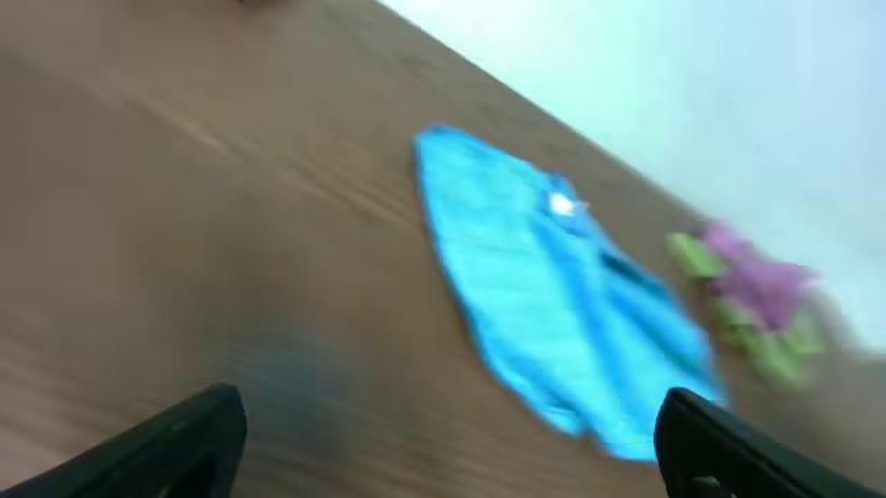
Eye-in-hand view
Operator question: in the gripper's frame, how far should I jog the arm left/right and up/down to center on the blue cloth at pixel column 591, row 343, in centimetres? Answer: right 12.0 / down 15.9
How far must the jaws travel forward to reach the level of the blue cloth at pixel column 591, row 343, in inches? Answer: 8.9
